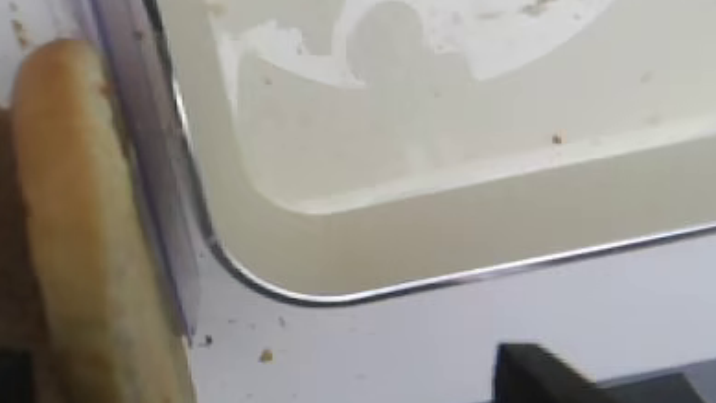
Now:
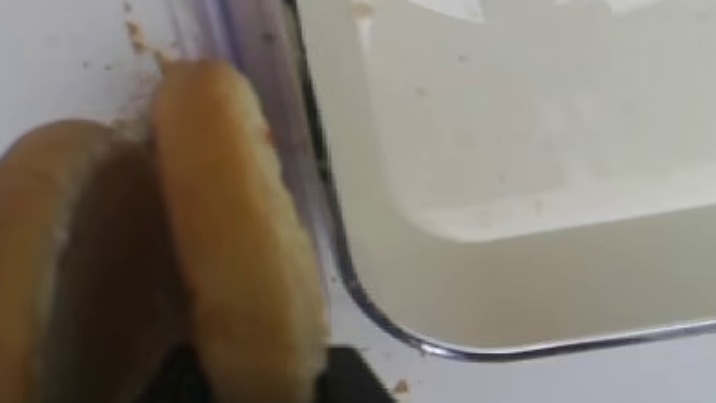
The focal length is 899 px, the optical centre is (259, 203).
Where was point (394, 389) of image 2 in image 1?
[259, 358]
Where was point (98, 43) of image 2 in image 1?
out of view
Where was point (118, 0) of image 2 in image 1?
[5, 2]
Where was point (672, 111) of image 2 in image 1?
[473, 97]
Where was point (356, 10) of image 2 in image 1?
[209, 8]
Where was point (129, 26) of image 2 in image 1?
[15, 24]
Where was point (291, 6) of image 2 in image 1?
out of view
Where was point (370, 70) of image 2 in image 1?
[225, 62]
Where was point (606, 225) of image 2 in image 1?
[428, 197]
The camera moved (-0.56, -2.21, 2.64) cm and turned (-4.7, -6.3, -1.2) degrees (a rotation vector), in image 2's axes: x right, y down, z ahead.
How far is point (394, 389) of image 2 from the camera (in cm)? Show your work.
Match in image 1: (259, 358)
Lens distortion: small
Corrected for the turn = (259, 358) rotated by (4.7, 6.3, 1.2) degrees = (355, 285)
Parallax in y = 285 − 389 = -104 px
Pixels from centre = 285 − 203 = 82 px
Depth = (focal length × move down − pixels from centre × move ahead) ÷ parallax = (899 × (-2.21) − 82 × 2.64) ÷ (-104) = (-1986.79 − 216.48) ÷ (-104) = -2203.27 ÷ (-104) = 21.2 cm
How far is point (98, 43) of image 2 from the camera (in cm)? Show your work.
Match in image 1: out of view, so can't triangulate
Depth ≈ 16.6 cm
